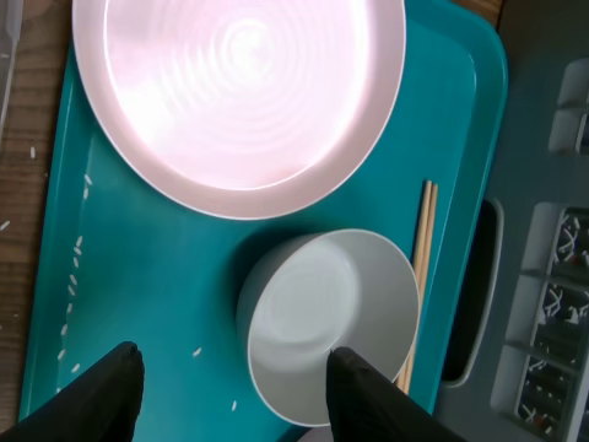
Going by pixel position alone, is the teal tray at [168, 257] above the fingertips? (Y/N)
Y.
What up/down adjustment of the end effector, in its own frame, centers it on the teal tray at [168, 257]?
Down by 50 millimeters.
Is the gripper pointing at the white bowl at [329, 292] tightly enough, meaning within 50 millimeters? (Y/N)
N.
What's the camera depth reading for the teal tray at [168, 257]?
Approx. 236 millimeters.
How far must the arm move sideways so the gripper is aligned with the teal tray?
Left by 40 millimeters.
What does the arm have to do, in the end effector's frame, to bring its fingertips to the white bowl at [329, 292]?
Right by 64 millimeters, down by 93 millimeters, forward by 156 millimeters.
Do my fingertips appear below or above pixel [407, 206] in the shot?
Below.
